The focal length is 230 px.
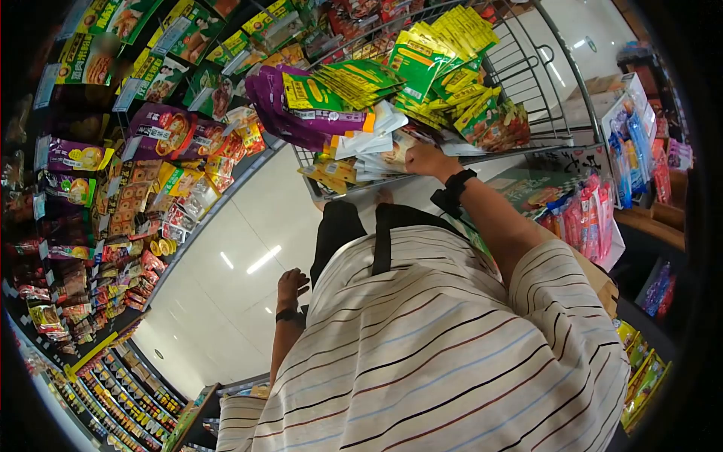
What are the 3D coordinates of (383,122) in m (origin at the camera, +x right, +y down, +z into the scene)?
(0.092, -0.267, 0.565)

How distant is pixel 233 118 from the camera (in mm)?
783

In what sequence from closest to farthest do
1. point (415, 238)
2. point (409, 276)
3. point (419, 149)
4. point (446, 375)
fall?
point (446, 375), point (409, 276), point (415, 238), point (419, 149)

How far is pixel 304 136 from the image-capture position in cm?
55.2

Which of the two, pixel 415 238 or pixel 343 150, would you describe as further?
pixel 343 150

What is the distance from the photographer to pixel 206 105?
57.2cm

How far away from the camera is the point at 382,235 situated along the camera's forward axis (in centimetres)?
39.1

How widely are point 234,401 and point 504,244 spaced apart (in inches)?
18.26

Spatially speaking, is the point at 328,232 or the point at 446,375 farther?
the point at 328,232

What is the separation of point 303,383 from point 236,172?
123.9 cm

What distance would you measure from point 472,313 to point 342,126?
523mm

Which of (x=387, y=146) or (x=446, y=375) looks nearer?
(x=446, y=375)

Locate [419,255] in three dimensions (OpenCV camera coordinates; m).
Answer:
(0.105, 0.047, 0.331)

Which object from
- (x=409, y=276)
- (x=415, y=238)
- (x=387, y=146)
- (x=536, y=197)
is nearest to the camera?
(x=409, y=276)

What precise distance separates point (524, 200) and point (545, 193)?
9.9 cm

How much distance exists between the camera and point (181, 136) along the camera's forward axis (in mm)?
589

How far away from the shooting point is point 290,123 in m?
0.488

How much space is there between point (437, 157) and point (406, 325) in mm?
365

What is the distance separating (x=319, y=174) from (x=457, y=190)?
346mm

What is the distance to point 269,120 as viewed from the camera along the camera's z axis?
0.444 metres

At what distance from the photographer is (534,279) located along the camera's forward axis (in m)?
0.190

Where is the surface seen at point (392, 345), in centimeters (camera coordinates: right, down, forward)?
(3.6, 9.8, 16.7)

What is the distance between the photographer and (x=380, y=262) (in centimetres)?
32.3
